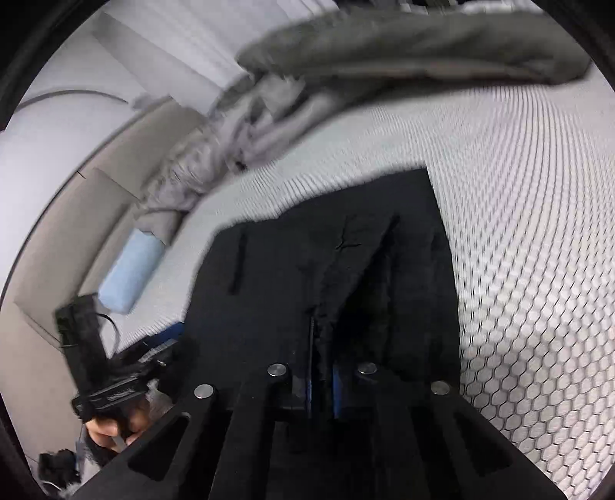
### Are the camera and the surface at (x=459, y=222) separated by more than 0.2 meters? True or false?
False.

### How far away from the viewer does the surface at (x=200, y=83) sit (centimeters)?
128.3 centimeters.

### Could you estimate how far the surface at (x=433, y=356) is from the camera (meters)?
0.115 meters.

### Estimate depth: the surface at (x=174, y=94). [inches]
53.2 inches.

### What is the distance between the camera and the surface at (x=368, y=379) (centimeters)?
7.5 centimeters.

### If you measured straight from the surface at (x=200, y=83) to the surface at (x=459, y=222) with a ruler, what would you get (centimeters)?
204.8 centimeters.

